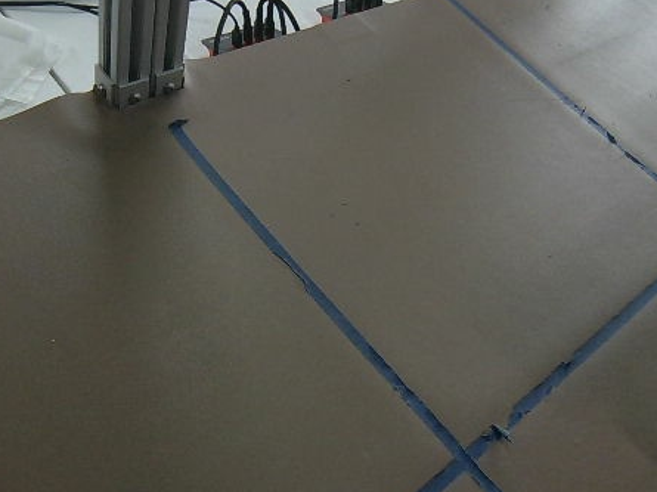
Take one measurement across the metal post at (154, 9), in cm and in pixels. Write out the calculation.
Actual size: about 6.6 cm
Endpoints: (99, 9), (187, 10)
Size in the image = sqrt((187 - 99)^2 + (10 - 9)^2) = 88 px
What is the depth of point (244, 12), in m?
0.738
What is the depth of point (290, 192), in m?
0.552
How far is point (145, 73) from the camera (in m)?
0.540
